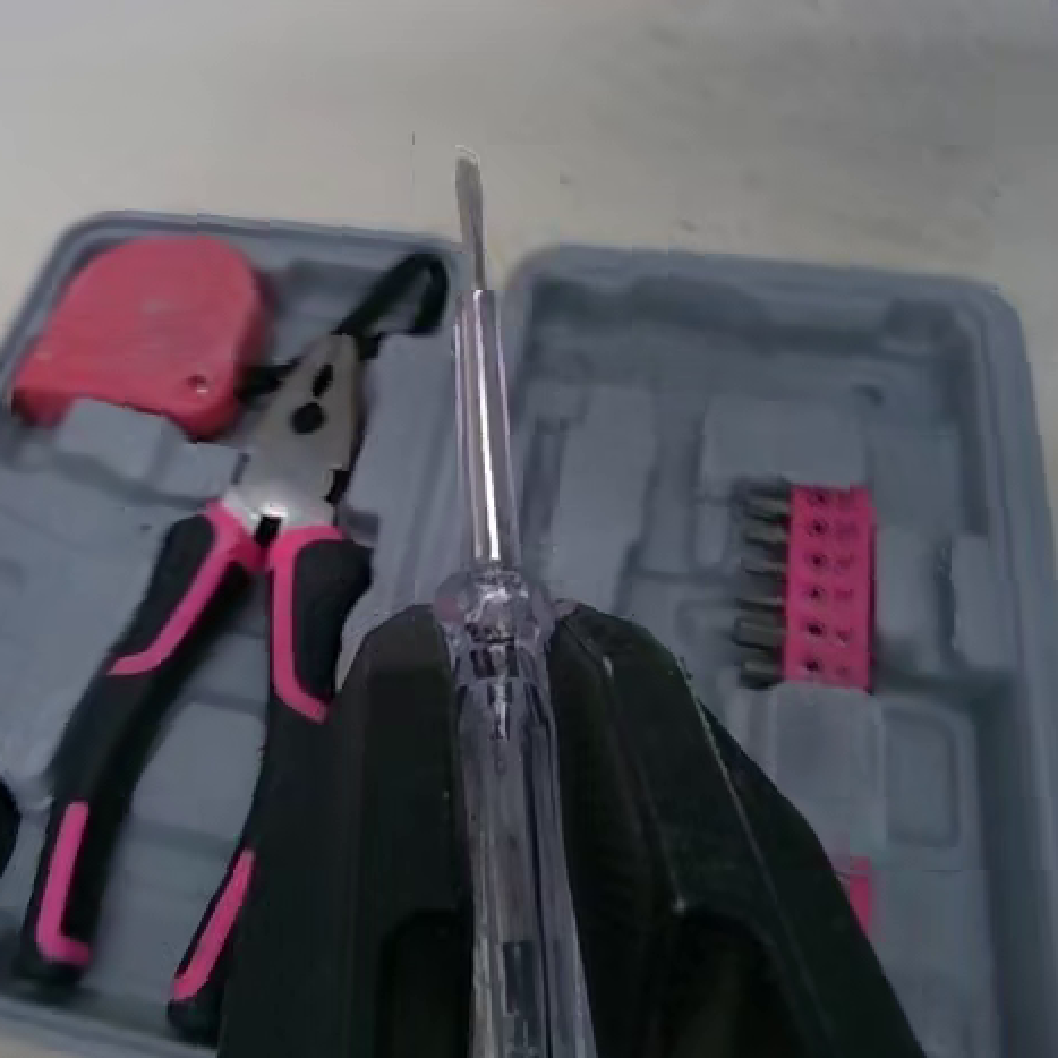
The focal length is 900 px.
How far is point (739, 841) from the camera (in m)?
0.061
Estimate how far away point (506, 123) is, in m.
0.288
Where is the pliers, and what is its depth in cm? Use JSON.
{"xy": [286, 624], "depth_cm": 18.4}
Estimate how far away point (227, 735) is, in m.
0.187
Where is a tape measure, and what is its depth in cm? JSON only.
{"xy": [146, 329], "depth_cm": 22.6}
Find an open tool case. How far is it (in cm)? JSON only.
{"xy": [642, 456], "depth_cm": 19.7}
